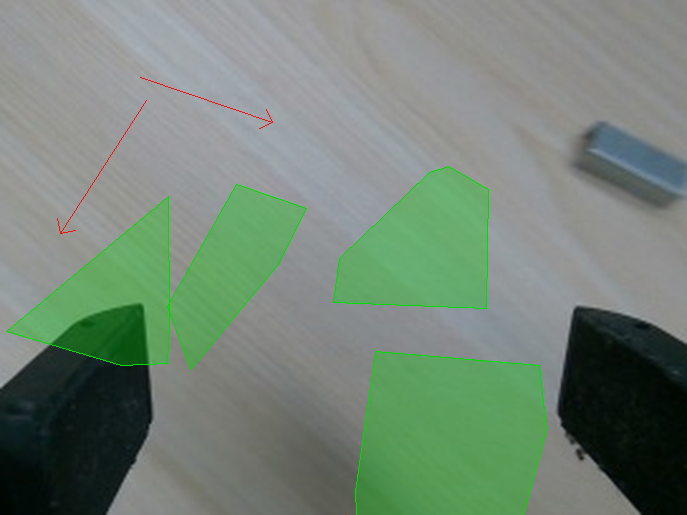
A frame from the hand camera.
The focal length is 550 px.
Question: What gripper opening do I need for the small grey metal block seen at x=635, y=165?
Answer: 1.5 cm

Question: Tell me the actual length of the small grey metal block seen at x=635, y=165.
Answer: 3.7 cm

